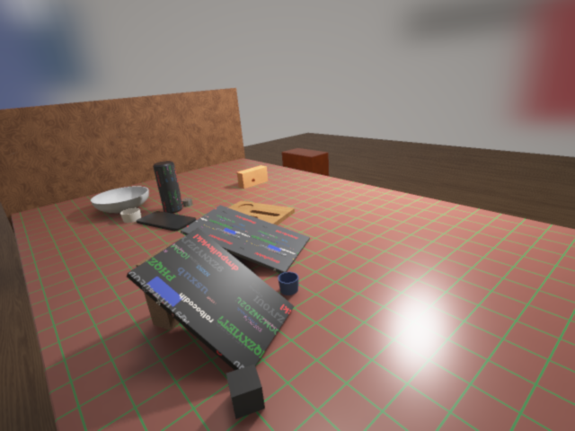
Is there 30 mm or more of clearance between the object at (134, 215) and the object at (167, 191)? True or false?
True
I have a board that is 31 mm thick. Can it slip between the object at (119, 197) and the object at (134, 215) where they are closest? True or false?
False
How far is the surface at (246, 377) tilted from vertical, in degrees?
90°
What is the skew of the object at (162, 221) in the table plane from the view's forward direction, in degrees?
59°
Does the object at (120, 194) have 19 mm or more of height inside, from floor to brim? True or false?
True
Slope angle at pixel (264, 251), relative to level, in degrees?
15°
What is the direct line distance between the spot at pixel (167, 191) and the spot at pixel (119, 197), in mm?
239 mm
